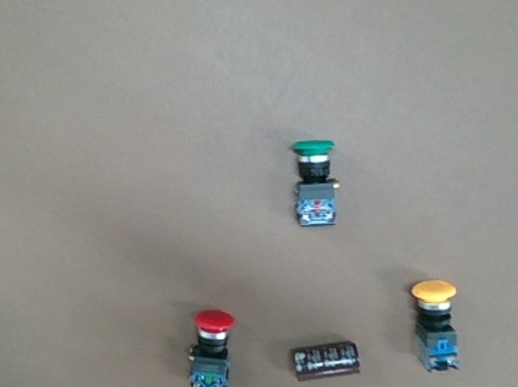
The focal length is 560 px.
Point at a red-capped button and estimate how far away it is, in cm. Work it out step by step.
Pixel: (211, 319)
Opposite edges: (196, 321), (233, 321)
Size in pixels = 233 - 196 = 37 px
Physical size ~ 3.6 cm
Depth = focal length * physical size / size in pixels = 560 * 3.6 / 37 = 54.5 cm
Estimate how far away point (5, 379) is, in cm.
56.8
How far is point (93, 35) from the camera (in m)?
0.531
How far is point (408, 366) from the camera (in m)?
0.554
